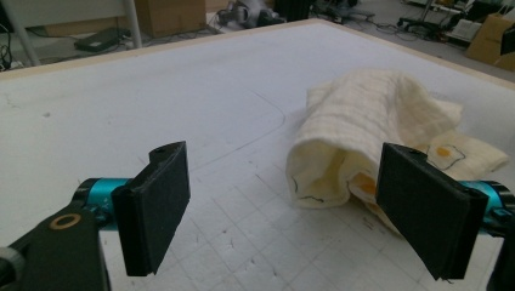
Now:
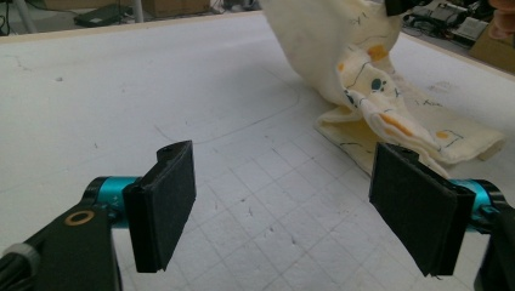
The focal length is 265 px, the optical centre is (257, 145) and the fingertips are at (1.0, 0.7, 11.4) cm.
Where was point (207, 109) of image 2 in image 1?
[191, 137]
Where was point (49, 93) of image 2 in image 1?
[35, 130]
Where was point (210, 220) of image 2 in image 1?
[191, 254]
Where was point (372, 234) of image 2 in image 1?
[356, 261]
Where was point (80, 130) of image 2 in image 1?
[65, 166]
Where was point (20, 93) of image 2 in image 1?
[7, 132]
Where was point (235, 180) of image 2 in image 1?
[217, 210]
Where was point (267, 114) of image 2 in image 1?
[252, 138]
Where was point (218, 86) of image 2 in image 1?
[202, 112]
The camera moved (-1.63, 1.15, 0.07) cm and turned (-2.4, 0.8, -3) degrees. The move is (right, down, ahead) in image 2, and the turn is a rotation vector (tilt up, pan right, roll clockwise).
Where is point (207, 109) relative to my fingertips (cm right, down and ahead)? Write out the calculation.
Same point in image 1: (191, 137)
Lens distortion: small
Corrected for the turn = (191, 137) rotated by (2.4, -0.8, 3) degrees = (188, 122)
Disparity in x = 188 − 207 = -19 px
Pixels from centre = 188 − 257 = -69 px
Depth = (focal length × move right − pixels from centre × move ahead) ÷ disparity = (265 × (-1.63) − (-69) × 0.07) ÷ (-19) = (-431.95 − (-4.83)) ÷ (-19) = -427.12 ÷ (-19) = 22.5 cm
Right of the camera = (x − centre x) × depth ÷ focal length = (207 − 257) × 22.5 ÷ 265 = -4.2 cm
Down from the camera = (y − centre y) × depth ÷ focal length = (109 − 145) × 22.5 ÷ 265 = -3.1 cm
From the fingertips = (right, down, depth) − fingertips = (-4.2, -3.1, 22.5) − (1.0, 0.7, 11.4) = (-5.2, -3.8, 11.1) cm
Would the fingertips close on that exact spot? no
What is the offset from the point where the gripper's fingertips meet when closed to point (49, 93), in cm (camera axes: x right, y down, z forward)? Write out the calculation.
Same point in image 1: (35, 130)
Lens distortion: small
Corrected for the turn = (35, 130) rotated by (2.4, -0.8, 3) degrees = (29, 107)
Disparity in x = 29 − 49 = -20 px
Pixels from centre = 29 − 257 = -228 px
Depth = (focal length × move right − pixels from centre × move ahead) ÷ disparity = (265 × (-1.63) − (-228) × 0.07) ÷ (-20) = (-431.95 − (-15.96)) ÷ (-20) = -415.99 ÷ (-20) = 20.8 cm
Right of the camera ≈ -16.6 cm
Down from the camera ≈ -4.1 cm
From the fingertips = (right, down, depth) − fingertips = (-16.6, -4.1, 20.8) − (1.0, 0.7, 11.4) = (-17.6, -4.8, 9.4) cm
Would the fingertips close on that exact spot? no
